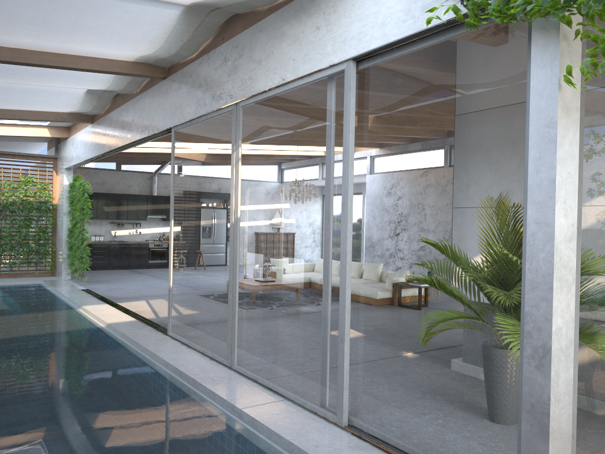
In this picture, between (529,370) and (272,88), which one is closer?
(529,370)

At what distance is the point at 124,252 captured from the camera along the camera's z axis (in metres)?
15.8

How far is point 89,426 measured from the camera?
156 inches

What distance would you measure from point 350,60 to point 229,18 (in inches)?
89.2

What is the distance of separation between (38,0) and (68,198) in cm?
860

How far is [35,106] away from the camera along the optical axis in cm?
926

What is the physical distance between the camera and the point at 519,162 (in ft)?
9.30

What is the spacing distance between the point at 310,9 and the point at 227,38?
5.23ft

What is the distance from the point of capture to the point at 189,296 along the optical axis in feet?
20.8

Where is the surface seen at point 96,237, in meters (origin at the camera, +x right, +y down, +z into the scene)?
(-6.20, 0.31, 15.73)

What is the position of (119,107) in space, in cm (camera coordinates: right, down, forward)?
(-312, -204, 893)

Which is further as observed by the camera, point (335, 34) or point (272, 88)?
point (272, 88)

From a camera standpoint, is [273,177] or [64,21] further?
[64,21]

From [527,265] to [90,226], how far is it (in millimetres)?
15119

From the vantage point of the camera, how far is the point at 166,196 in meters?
16.8

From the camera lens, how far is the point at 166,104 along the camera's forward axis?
706cm

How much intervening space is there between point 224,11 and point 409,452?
4406mm

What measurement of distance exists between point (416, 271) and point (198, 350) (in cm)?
347

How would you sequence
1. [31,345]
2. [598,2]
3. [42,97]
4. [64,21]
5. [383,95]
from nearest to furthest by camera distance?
[598,2]
[383,95]
[64,21]
[31,345]
[42,97]

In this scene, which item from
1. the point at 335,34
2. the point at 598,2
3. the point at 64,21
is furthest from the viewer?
the point at 64,21

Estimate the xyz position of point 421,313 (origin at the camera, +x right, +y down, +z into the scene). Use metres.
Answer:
(0.77, 0.56, 3.39)

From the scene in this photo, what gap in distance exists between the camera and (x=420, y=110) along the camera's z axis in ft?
11.2

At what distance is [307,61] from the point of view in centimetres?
433
